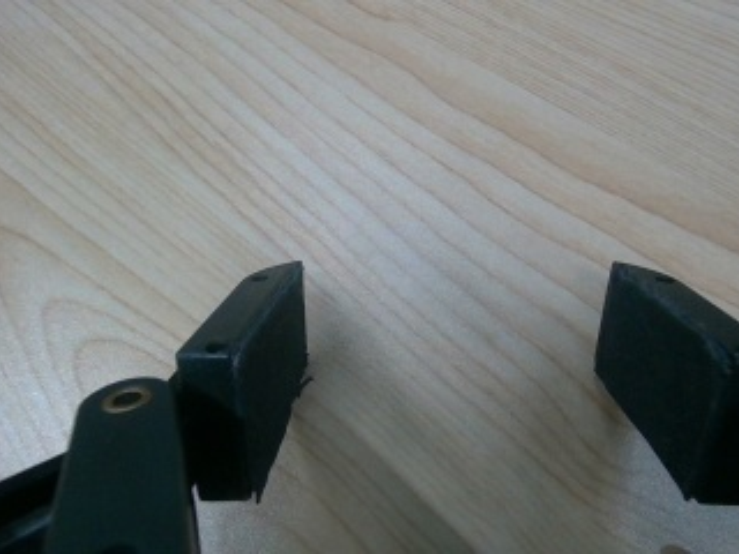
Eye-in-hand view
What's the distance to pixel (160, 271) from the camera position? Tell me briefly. Looks like 12.5 centimeters.
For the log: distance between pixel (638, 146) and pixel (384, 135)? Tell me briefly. I'd say 7.1 centimeters.
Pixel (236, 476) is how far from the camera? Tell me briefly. It's 7.1 centimeters away.
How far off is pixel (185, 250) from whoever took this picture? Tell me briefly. Pixel (185, 250) sits about 12.7 centimeters away.
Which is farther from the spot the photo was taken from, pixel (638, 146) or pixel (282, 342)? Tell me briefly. It's pixel (638, 146).
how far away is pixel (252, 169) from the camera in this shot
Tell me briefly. The camera is 13.9 centimeters from pixel (252, 169).
